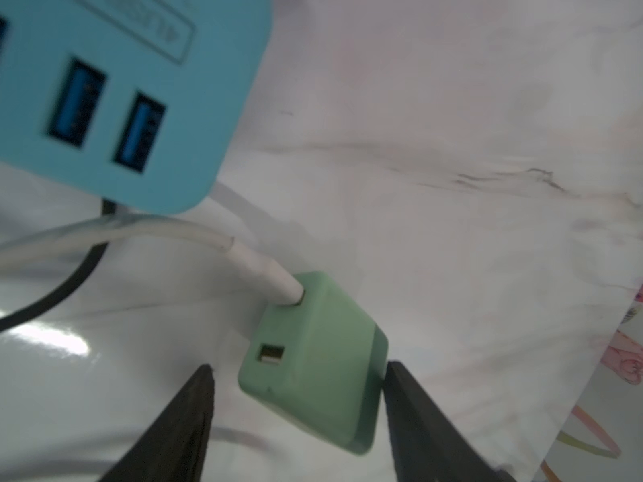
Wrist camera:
Q: In relation to the blue strip at [209, 105], is the green adapter at [318, 375] right or left in the image?
A: Right.
Q: In the image, is the green adapter at [318, 375] up or down from the blue strip at [209, 105]?
A: Down.
